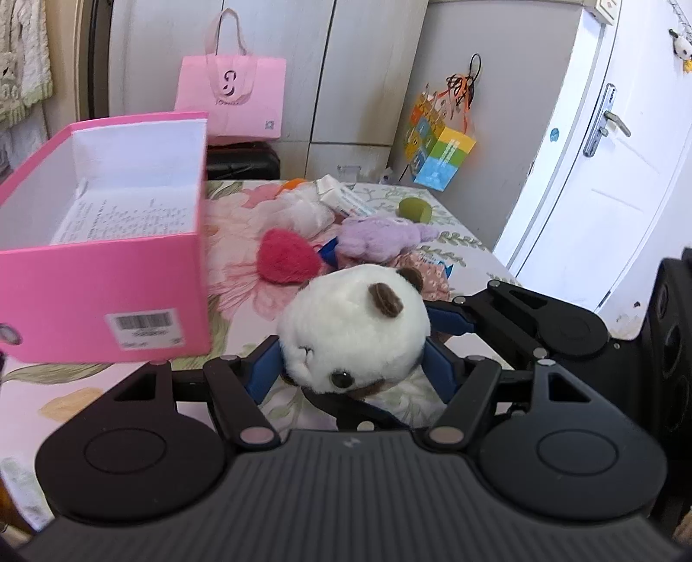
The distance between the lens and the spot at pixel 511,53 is 0.63 m.
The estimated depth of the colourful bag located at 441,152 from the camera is 0.82 m.
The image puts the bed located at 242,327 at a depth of 0.25 m.
